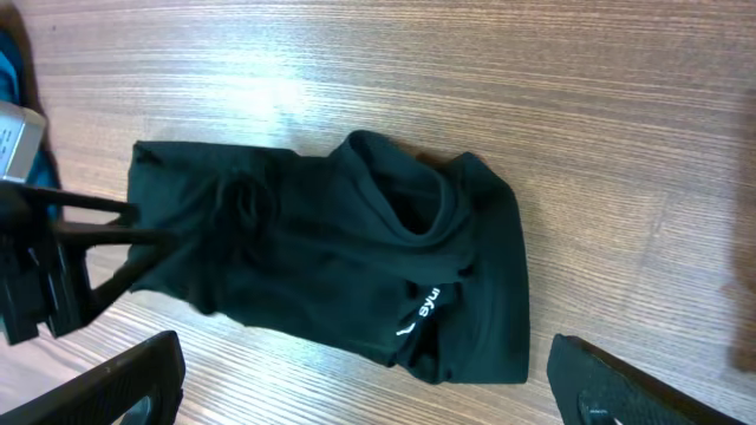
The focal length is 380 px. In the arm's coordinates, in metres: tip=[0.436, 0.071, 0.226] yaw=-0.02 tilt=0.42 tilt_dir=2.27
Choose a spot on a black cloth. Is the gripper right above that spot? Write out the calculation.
Black cloth: pixel (352, 248)
Where the gripper would land: (451, 227)
Offset right in the image ~ -0.084 m
Offset up in the image ~ -0.024 m
Image right, in the arm's axes = (cos(yaw), sin(yaw)) = (cos(-0.02), sin(-0.02)) = (1.000, -0.020)
Image up, in the arm's axes = (-sin(yaw), cos(yaw)) = (0.020, 1.000)
Move = offset right * image right + offset up * image up = -0.084 * (1.000, -0.020) + (-0.024) * (0.020, 1.000) = (-0.084, -0.022) m
New position = tip + move = (0.436, 0.071) + (-0.084, -0.022) = (0.352, 0.049) m
Length of the move = sqrt((-0.084)**2 + (-0.022)**2) = 0.087 m
Lined up (within 0.02 m)? 0.087 >= 0.02, so no
